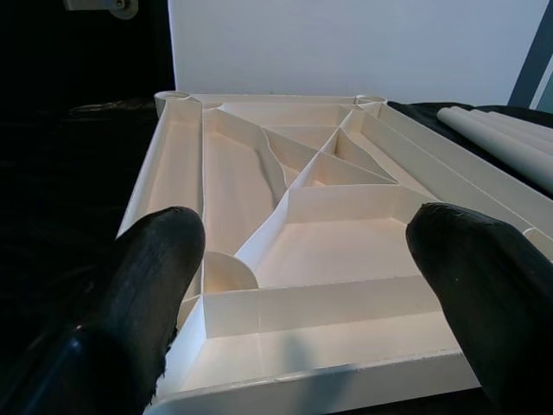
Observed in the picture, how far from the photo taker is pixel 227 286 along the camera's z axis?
0.206 metres

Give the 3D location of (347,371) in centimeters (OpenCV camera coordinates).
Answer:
(2.7, 6.7, 14.2)

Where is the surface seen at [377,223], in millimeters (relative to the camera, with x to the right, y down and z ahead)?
(82, 14, 303)

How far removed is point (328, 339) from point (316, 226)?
4.43 inches

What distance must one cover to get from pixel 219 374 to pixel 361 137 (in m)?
0.410

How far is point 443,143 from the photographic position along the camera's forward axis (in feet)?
1.382

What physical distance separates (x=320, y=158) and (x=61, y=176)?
0.841ft

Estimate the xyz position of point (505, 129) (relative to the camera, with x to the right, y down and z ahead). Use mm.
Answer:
(332, -117, 517)

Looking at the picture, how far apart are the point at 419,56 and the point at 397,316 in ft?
2.275

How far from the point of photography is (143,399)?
6.6 cm

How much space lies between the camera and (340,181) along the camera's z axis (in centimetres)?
34.3

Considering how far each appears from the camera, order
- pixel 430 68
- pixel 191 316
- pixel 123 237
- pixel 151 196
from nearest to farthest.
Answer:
1. pixel 123 237
2. pixel 191 316
3. pixel 151 196
4. pixel 430 68

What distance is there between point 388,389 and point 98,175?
12.49 inches

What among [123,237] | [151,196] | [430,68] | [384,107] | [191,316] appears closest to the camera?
[123,237]

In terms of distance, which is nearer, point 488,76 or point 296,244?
point 296,244

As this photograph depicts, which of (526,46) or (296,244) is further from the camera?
(526,46)

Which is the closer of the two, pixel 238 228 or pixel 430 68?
pixel 238 228

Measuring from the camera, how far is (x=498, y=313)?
66 mm

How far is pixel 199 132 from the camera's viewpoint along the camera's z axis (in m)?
0.456

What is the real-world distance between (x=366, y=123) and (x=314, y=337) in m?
0.388

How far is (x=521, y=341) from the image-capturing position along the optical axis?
0.061 metres

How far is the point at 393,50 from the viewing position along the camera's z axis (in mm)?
720

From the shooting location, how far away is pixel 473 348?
0.075m
